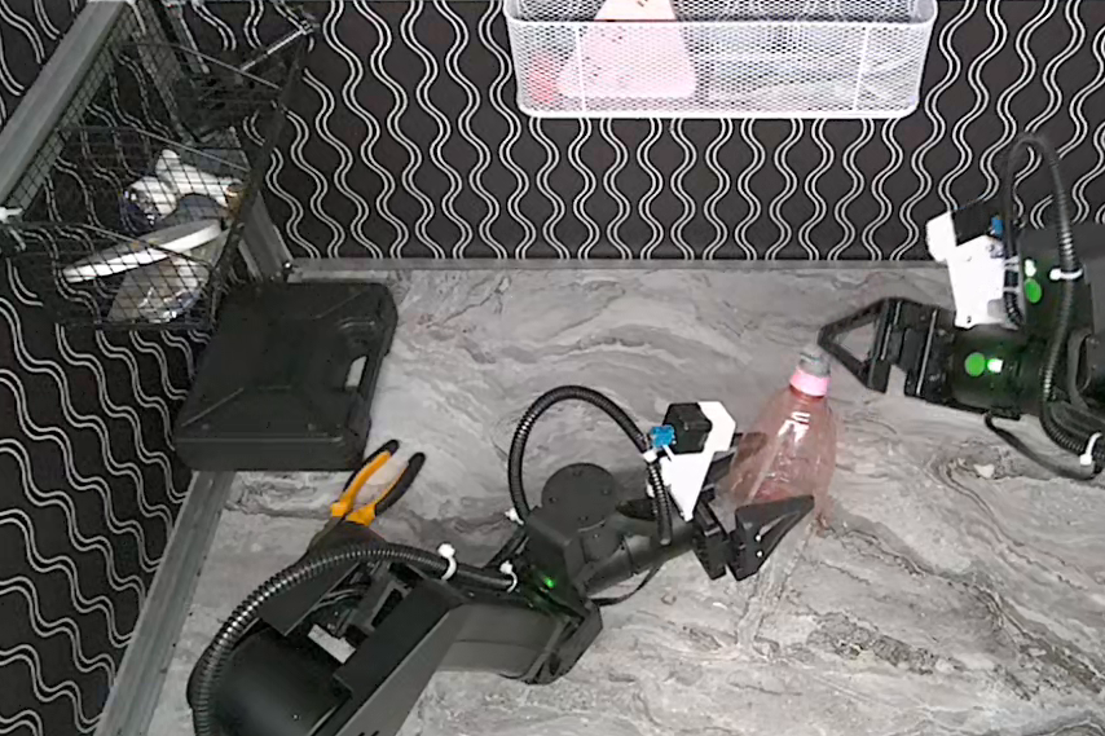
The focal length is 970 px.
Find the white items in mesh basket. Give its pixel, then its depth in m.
(159, 267), 0.752 m
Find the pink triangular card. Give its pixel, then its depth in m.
(635, 48), 0.899 m
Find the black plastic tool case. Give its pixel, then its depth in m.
(281, 373), 1.058 m
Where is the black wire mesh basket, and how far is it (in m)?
(127, 207), 0.860 m
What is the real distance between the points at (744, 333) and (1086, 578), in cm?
46.2
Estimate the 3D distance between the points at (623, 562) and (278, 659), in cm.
30.4
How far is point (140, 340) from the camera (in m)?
0.980
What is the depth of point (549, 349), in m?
1.150
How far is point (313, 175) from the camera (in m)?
1.174
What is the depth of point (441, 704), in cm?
88.5
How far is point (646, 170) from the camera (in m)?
1.174
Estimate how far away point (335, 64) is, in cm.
105.3
